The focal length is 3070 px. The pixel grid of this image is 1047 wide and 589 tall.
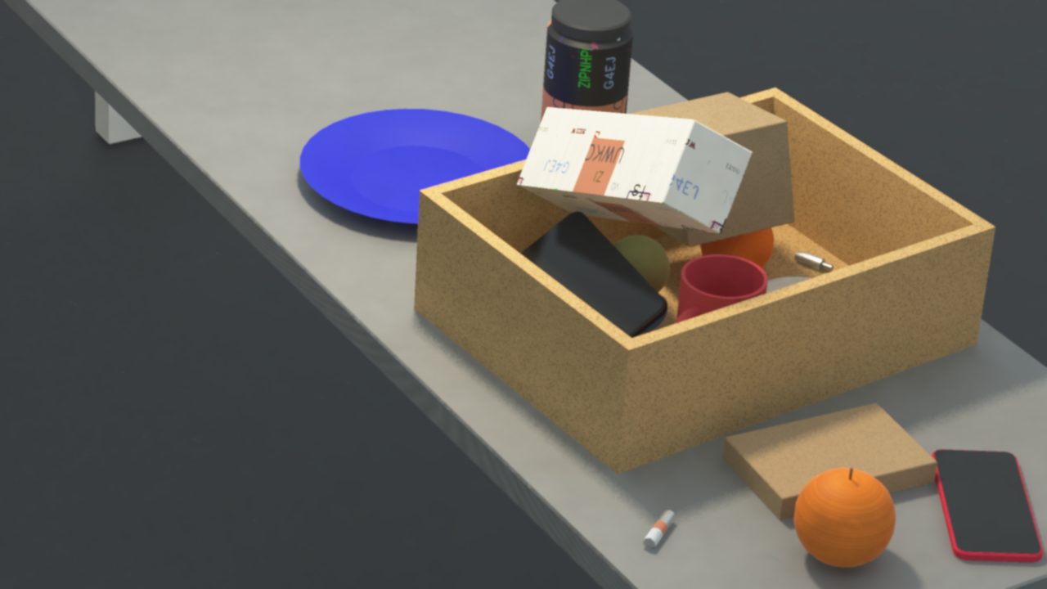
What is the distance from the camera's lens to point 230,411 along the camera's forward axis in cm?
373.7

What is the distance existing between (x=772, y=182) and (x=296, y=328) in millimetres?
1326

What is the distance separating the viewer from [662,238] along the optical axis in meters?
2.847

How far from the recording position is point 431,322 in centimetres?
270.0

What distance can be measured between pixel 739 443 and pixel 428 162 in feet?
1.827

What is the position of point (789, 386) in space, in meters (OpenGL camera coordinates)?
(0.225, -0.078, -2.595)

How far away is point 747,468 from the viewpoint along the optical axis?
8.223 ft

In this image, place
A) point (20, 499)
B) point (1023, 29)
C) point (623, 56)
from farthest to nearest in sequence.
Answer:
point (1023, 29) → point (20, 499) → point (623, 56)

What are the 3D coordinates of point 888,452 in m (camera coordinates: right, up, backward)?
(0.300, -0.130, -2.527)

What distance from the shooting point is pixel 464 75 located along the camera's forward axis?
3.114 metres

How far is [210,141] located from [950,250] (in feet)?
2.461

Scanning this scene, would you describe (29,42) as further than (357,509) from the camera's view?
Yes

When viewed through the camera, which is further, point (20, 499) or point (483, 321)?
point (20, 499)

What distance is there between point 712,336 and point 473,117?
22.41 inches

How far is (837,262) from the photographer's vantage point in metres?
2.828

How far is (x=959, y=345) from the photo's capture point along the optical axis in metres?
2.710

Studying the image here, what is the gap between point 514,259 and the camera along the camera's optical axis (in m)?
2.565
